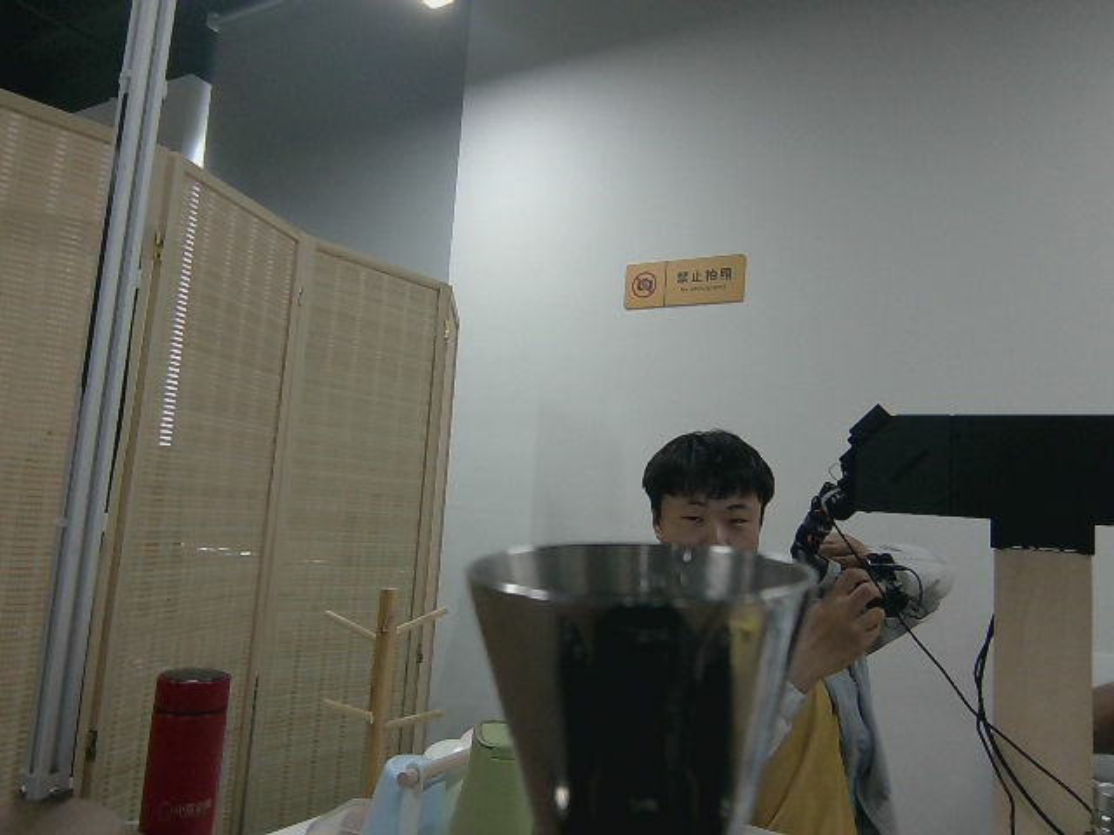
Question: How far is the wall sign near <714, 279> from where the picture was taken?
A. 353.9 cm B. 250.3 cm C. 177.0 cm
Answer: B. 250.3 cm

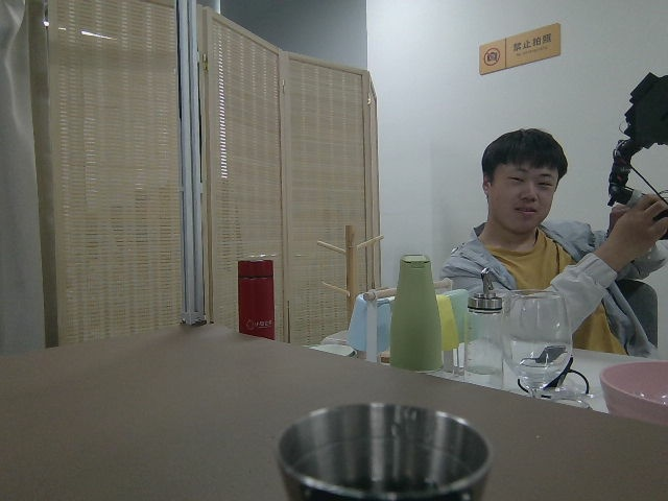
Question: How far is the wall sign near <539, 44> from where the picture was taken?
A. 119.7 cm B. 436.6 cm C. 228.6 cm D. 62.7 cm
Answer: C. 228.6 cm

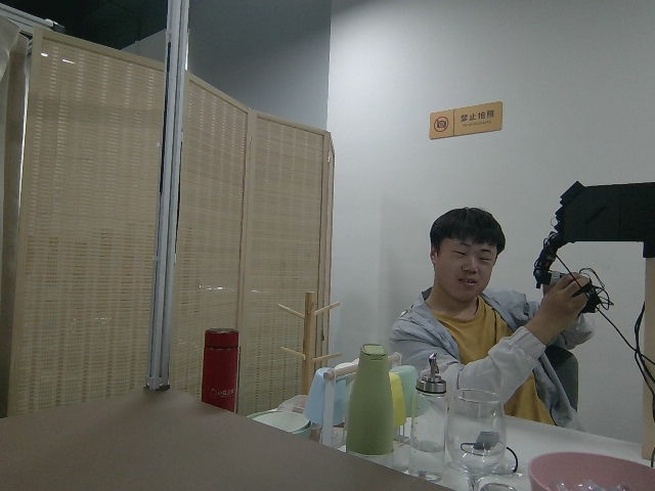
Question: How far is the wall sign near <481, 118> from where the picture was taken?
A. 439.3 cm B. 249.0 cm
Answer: B. 249.0 cm

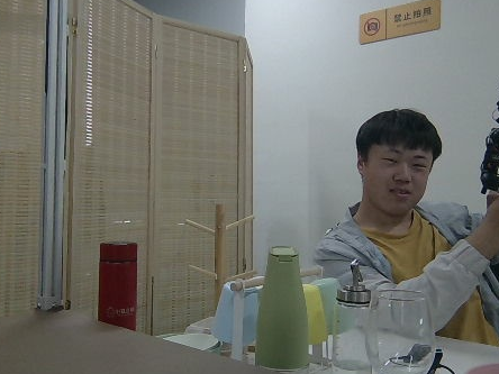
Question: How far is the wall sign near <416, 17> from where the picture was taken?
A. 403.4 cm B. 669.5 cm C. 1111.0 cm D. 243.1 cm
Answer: D. 243.1 cm

